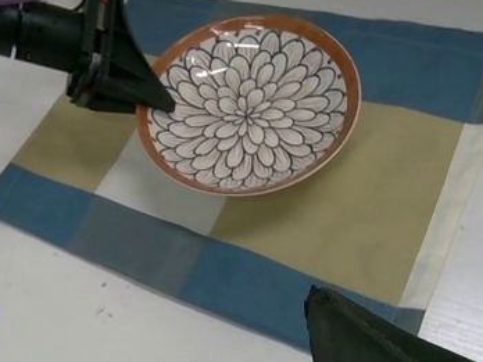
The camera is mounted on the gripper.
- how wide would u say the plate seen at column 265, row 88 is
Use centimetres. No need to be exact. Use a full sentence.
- In reality, the plate seen at column 265, row 88 is 17 cm wide.
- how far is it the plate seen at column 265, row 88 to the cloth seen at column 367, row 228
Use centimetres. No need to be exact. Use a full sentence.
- The estimated distance from the cloth seen at column 367, row 228 to the plate seen at column 265, row 88 is 17 cm.
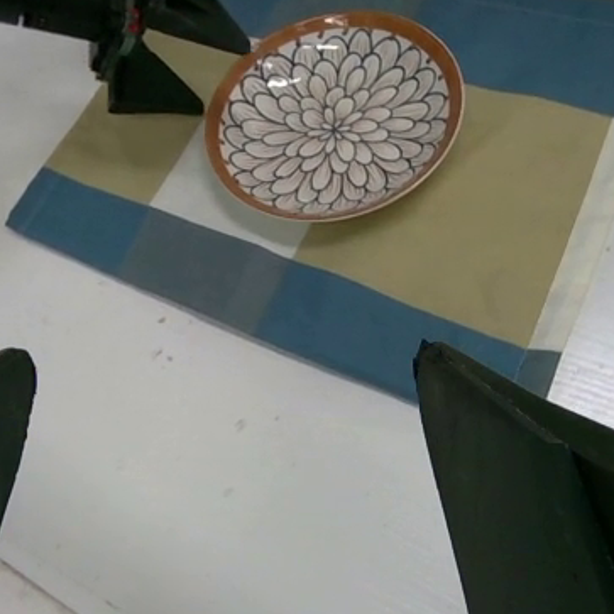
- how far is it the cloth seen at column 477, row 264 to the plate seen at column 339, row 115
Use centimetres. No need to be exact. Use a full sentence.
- The estimated distance from the plate seen at column 339, row 115 to the cloth seen at column 477, row 264 is 17 cm.
